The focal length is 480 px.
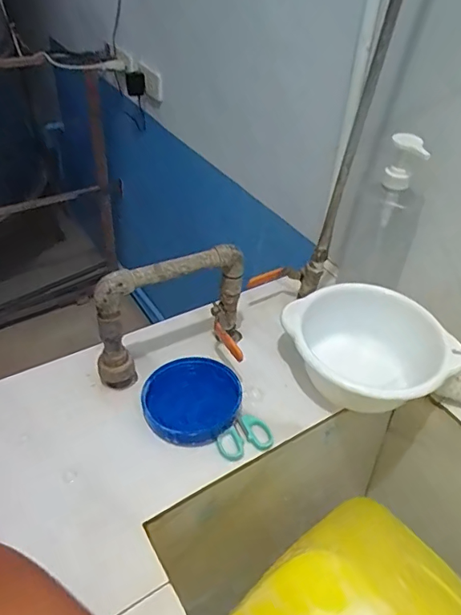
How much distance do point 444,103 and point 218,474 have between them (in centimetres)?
56.0

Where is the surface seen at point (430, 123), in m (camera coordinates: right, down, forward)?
(0.274, -0.252, 0.648)

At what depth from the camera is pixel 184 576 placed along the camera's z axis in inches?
24.37

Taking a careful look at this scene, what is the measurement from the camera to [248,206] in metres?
1.097

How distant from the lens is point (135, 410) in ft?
2.049

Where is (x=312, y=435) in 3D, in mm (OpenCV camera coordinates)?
(105, 164, 609)

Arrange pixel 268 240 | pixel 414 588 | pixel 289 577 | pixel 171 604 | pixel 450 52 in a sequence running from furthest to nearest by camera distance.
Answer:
pixel 268 240 → pixel 450 52 → pixel 171 604 → pixel 414 588 → pixel 289 577

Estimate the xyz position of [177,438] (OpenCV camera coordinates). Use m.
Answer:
(-0.062, 0.154, 0.564)

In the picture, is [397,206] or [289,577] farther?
[397,206]

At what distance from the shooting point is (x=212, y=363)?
63.9 centimetres

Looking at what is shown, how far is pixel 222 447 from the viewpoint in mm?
572

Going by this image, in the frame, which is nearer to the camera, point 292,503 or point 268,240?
point 292,503

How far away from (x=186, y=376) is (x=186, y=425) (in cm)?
7.3

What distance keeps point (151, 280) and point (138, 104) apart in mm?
1018

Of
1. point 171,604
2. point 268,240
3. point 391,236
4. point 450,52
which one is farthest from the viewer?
point 268,240

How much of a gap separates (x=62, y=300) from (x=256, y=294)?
1.303m

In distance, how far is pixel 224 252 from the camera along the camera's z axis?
60.6 cm

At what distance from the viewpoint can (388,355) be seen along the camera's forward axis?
69.8 centimetres

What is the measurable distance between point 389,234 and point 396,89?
0.198 metres

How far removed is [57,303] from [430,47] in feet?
5.320

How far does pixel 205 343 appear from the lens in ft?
2.337

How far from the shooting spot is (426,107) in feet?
2.100
